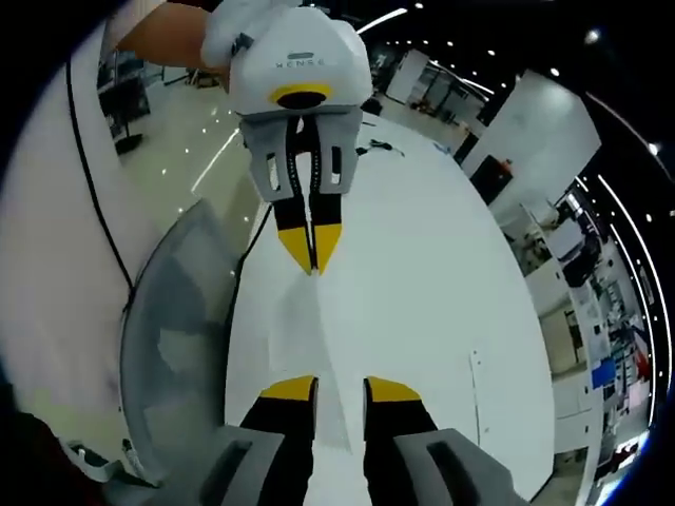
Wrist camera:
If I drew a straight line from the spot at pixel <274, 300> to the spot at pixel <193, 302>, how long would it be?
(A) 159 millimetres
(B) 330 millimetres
(A)
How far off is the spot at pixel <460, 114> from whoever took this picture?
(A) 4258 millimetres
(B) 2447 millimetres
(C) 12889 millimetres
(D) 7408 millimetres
(A)
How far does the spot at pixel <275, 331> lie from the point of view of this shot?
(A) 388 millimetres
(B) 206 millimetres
(A)
